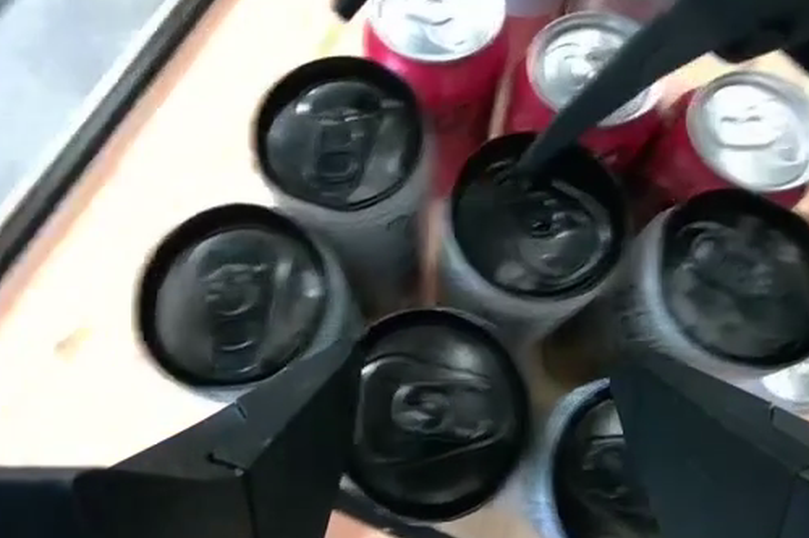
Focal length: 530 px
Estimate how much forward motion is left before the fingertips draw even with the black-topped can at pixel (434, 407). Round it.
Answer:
Around 0.02 metres.
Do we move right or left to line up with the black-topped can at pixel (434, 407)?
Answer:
Left.
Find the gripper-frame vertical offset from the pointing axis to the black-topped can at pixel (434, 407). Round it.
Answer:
0.02 metres down.
